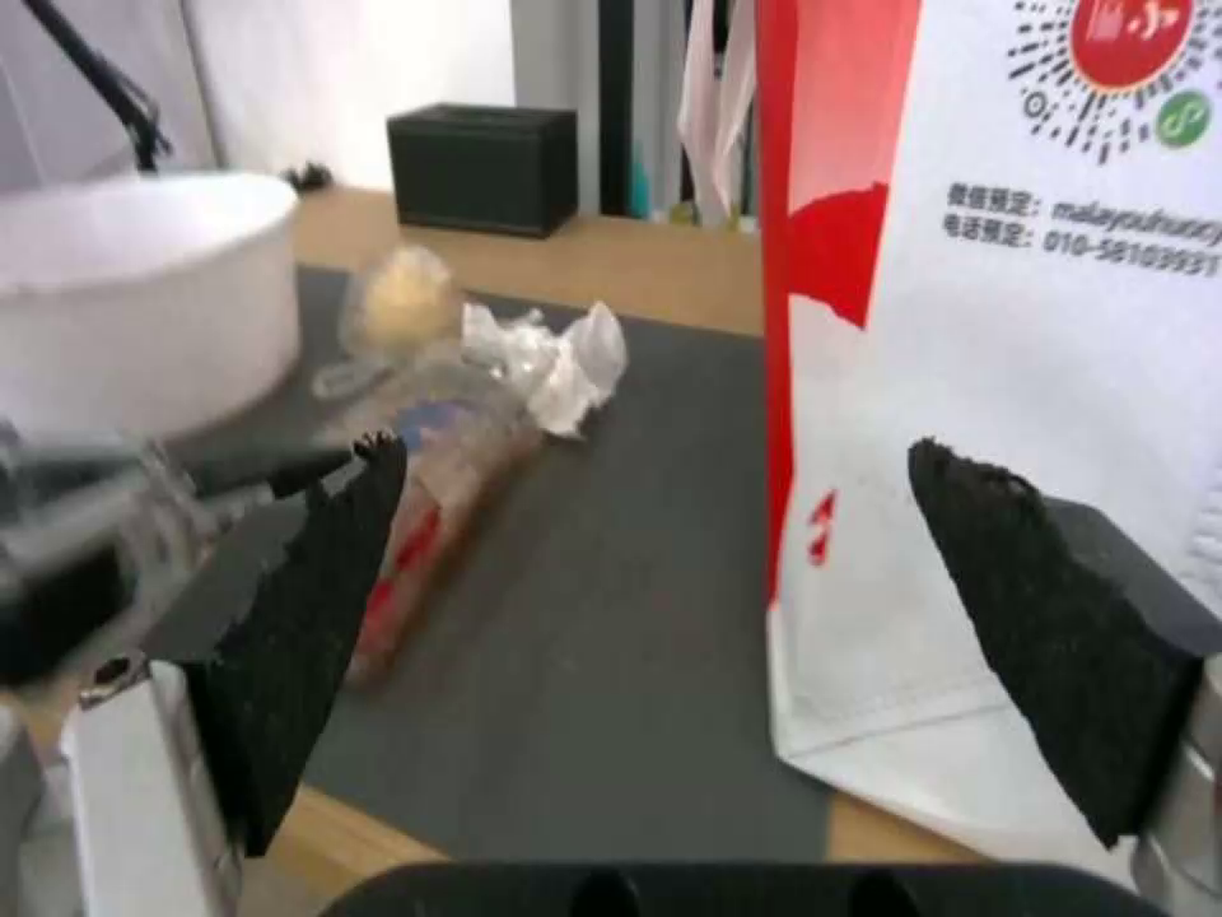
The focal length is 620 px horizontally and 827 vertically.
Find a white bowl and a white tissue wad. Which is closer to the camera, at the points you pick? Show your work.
White bowl: pixel (150, 320), depth ≈ 37.5 cm
White tissue wad: pixel (567, 373), depth ≈ 43.1 cm
Depths: 37.5 < 43.1
Answer: white bowl
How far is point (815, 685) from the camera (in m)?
0.232
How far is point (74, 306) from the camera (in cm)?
35.2
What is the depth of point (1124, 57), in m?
0.145
